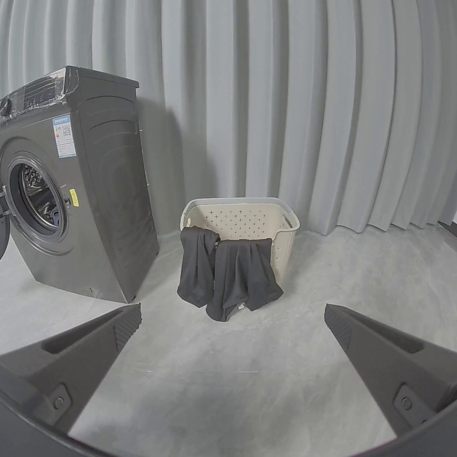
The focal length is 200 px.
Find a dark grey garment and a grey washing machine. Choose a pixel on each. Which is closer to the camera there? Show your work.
Dark grey garment: at (195, 289), depth ≈ 54.5 cm
Grey washing machine: at (61, 141), depth ≈ 41.6 cm
Compare the depths: 41.6 < 54.5
Answer: grey washing machine
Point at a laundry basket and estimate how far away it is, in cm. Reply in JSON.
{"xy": [236, 218], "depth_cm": 82.4}
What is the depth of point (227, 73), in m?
0.78
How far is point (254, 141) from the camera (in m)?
0.95
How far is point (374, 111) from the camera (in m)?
0.84
